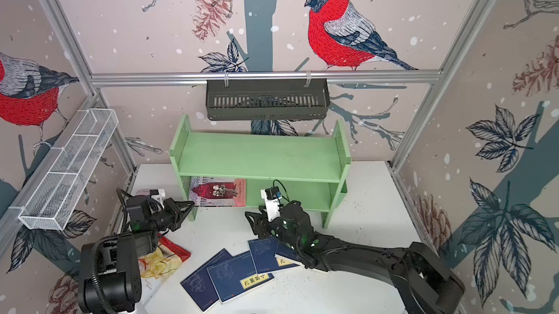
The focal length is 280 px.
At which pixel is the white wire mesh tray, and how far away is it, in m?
(58, 189), 0.744 m
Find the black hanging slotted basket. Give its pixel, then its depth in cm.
(226, 99), 95.3 cm
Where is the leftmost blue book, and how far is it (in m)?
(199, 285), 0.876 m
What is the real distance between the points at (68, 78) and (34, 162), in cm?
30.9
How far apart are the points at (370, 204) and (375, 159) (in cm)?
25.9
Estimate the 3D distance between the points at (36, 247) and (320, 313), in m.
0.820
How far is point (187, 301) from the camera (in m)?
0.856
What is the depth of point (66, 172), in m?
0.785
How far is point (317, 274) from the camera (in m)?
0.910
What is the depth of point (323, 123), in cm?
112.2
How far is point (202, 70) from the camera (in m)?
0.955
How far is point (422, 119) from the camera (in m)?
1.068
